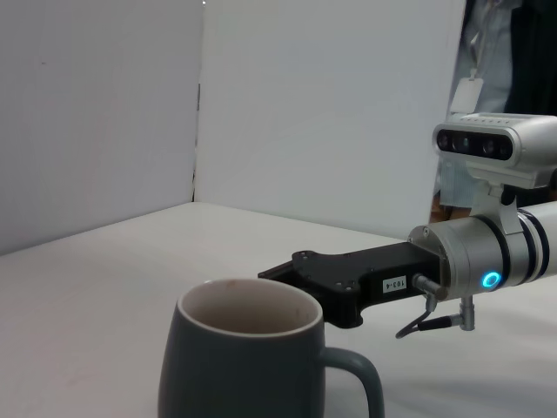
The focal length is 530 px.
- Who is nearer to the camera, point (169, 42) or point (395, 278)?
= point (395, 278)
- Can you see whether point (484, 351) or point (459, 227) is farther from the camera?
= point (484, 351)
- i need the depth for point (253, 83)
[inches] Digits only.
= 33.1
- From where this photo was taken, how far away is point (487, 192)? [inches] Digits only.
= 14.2
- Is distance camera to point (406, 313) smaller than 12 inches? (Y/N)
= N
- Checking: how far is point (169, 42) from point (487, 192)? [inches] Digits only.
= 22.2
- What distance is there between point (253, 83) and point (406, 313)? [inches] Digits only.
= 18.4
